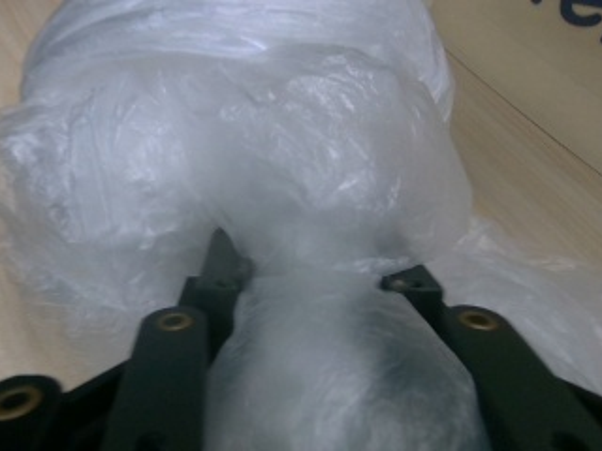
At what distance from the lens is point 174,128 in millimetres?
110

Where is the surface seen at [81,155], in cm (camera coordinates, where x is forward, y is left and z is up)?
(10.5, 5.9, 1.9)

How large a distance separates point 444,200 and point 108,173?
0.294 ft

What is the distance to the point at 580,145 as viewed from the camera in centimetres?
15.9

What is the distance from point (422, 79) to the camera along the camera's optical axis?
5.76 inches

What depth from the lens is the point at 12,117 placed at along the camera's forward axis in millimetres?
115

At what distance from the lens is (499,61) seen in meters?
0.17

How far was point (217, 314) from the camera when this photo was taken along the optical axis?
0.247 ft

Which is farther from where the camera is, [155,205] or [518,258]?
[518,258]

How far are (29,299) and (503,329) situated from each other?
102 millimetres

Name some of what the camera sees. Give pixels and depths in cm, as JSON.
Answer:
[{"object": "bag", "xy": [241, 141], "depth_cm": 10.7}]

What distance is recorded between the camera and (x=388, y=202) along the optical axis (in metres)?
0.10

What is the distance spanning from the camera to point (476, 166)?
161mm

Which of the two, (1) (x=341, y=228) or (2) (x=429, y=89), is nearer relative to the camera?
(1) (x=341, y=228)

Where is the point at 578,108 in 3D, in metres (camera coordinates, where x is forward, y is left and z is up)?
(0.153, -0.097, 0.042)

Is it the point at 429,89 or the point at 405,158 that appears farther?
the point at 429,89

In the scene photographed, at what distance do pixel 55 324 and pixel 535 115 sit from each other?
180 mm
